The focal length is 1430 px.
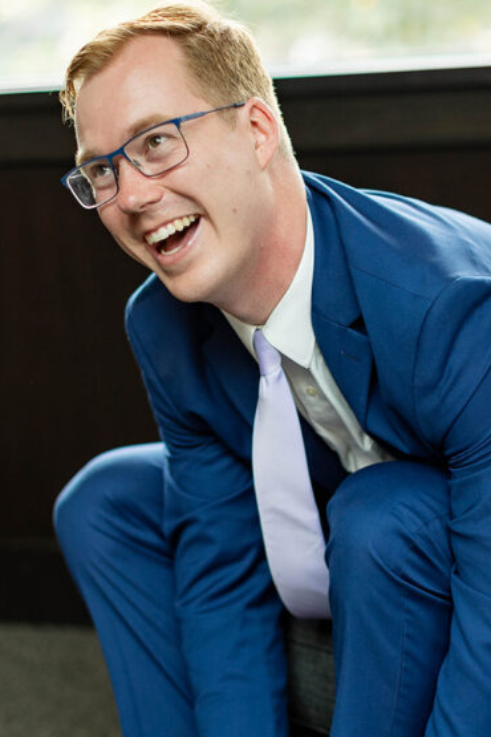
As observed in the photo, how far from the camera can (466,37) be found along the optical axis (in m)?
2.60

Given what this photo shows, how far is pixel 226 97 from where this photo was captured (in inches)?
57.9

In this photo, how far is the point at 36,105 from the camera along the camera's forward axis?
8.88 ft

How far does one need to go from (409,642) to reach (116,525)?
0.47 m

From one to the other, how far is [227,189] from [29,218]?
1403 millimetres

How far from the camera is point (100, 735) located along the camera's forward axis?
7.89 feet

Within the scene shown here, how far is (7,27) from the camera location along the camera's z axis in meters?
2.95

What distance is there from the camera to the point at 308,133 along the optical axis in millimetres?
2547

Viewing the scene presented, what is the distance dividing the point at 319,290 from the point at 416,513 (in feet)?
0.83

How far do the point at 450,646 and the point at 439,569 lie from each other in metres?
0.08

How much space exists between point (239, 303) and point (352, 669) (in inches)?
15.8

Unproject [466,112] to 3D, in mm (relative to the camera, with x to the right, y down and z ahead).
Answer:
(377, -437, 2437)

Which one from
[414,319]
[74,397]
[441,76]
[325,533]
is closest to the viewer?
[414,319]

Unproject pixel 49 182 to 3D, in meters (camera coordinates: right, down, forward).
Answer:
(-0.38, -0.36, 2.75)

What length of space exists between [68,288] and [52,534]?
0.51 meters

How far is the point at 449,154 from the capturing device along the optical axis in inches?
97.8

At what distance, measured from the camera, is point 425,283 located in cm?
142

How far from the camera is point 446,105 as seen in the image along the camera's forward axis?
8.02ft

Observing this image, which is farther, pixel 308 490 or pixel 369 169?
pixel 369 169

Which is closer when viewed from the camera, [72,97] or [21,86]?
[72,97]

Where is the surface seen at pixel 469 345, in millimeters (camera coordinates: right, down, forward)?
(218, -22, 1392)

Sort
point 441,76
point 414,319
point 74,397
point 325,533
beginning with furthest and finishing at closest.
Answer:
1. point 74,397
2. point 441,76
3. point 325,533
4. point 414,319
